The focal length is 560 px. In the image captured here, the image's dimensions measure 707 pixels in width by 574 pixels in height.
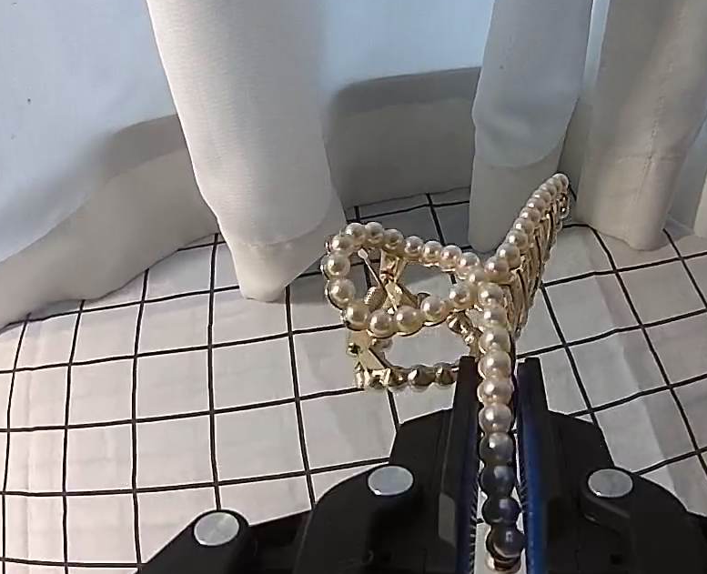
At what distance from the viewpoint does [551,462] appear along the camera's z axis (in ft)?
0.276

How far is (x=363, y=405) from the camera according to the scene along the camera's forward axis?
10.76 inches

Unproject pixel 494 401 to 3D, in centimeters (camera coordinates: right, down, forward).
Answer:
(2.6, 2.2, 10.2)

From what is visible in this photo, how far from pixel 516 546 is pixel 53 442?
27.8 cm

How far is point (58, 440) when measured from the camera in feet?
0.914

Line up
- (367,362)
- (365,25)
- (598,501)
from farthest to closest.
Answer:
(365,25)
(367,362)
(598,501)

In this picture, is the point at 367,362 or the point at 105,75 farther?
the point at 105,75

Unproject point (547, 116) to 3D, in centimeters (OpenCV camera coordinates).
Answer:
(9.0, -8.1, 24.4)

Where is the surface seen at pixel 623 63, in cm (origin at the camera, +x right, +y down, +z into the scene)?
(12.1, -10.3, 21.9)

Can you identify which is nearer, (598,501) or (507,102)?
(598,501)

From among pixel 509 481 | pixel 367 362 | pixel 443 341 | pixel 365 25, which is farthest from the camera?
pixel 443 341

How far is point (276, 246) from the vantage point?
0.260 m

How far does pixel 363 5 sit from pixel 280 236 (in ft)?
0.386

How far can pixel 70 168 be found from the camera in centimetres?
27.4

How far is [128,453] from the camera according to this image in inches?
10.70

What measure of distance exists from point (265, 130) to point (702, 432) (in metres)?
0.249

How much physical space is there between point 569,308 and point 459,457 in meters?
0.220

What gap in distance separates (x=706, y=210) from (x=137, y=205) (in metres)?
0.341

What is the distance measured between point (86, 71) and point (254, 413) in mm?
189

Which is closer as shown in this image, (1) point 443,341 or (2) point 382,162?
(1) point 443,341

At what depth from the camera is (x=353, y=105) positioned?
293mm

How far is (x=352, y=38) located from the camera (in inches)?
10.35

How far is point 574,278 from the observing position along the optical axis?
0.973ft
